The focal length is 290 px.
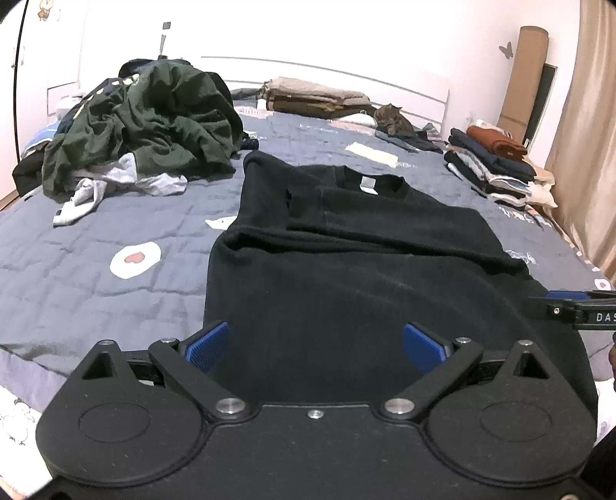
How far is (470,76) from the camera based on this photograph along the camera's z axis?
1686mm

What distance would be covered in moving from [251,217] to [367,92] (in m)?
1.716

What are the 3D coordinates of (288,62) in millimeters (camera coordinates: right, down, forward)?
(-177, -1240, 1561)

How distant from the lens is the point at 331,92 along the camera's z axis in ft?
4.779

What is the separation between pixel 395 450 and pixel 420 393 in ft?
0.072

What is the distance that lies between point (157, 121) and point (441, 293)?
59.0 cm

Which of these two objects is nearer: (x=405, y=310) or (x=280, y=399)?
(x=280, y=399)

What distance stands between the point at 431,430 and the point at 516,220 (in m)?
0.949

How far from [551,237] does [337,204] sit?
2.696ft

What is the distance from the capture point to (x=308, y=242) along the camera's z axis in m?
0.391

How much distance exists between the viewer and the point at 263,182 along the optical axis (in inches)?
17.89

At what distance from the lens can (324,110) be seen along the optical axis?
1459mm

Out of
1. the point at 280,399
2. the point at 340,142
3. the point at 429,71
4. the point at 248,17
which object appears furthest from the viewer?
the point at 429,71

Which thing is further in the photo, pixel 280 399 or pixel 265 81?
pixel 265 81

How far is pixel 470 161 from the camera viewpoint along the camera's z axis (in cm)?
95.7

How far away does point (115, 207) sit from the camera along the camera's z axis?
39.1cm

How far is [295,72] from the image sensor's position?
1594mm

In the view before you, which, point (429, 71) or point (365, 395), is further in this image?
point (429, 71)

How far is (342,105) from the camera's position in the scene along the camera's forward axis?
4.963 feet

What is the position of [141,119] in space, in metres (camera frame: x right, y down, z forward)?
(-0.316, -0.243, 0.411)

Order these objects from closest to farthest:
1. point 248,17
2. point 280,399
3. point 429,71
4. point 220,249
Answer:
1. point 280,399
2. point 220,249
3. point 248,17
4. point 429,71

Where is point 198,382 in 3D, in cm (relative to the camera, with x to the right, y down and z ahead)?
(-3.2, 3.5, 6.8)

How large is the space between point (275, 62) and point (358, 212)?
1.596 metres
